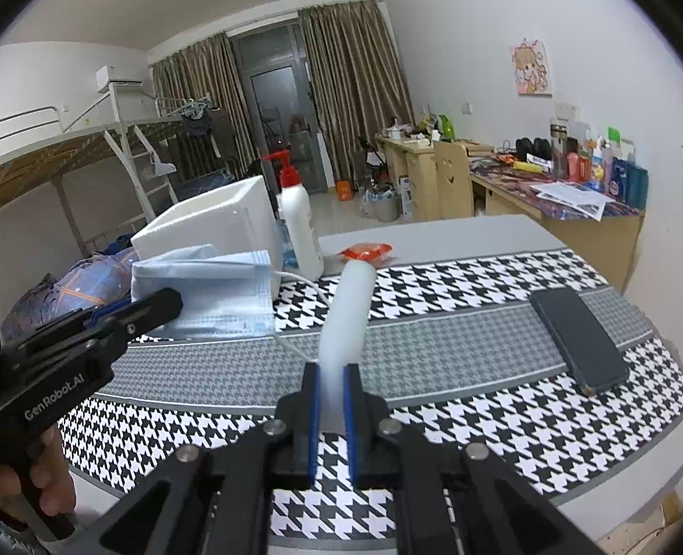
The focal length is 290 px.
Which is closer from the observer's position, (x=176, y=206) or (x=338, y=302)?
(x=338, y=302)

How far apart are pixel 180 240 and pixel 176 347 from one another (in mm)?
153

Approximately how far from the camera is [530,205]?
24.00 inches

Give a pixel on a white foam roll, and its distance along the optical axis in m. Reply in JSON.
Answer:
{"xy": [347, 307], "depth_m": 0.146}

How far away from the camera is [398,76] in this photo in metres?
2.98

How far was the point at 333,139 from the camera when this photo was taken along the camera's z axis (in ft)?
11.26

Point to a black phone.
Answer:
(578, 339)

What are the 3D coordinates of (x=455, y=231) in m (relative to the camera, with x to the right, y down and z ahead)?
(0.215, -0.088, 0.508)

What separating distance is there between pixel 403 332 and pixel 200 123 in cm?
307.4

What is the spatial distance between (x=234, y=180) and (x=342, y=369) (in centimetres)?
389.3

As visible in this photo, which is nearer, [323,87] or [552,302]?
[552,302]

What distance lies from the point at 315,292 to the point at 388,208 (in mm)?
2269

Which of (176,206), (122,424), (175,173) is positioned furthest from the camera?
(175,173)

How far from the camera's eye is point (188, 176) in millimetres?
3519

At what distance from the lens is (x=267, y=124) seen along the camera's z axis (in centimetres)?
346.7

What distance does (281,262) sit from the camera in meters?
0.47

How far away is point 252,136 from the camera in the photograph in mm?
3442

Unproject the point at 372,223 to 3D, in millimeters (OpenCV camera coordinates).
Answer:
(293, -505, 2641)

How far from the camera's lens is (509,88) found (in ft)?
3.83
